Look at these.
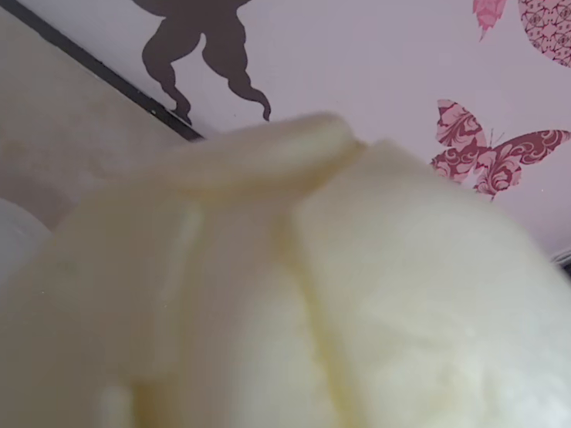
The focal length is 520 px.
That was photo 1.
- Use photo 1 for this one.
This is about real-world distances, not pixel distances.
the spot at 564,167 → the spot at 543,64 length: 0.154 meters
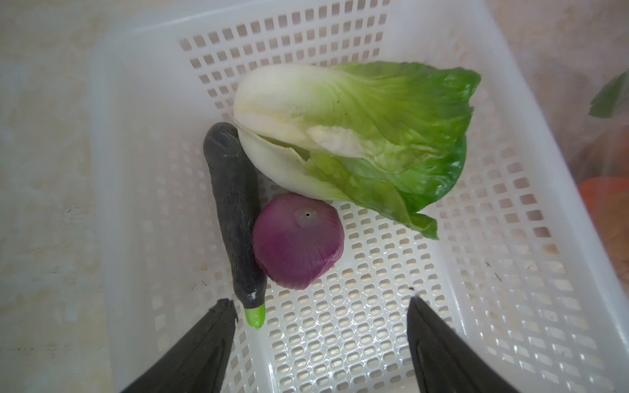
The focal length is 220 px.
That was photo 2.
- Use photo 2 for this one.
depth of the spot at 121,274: 0.124 meters
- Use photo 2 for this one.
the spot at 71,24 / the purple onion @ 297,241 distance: 0.366 meters
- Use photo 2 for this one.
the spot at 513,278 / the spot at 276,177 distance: 0.193 meters
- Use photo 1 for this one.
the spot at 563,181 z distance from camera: 0.642 meters
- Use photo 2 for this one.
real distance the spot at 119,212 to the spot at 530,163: 0.256 meters
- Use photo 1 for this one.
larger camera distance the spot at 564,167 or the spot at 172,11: The spot at 564,167
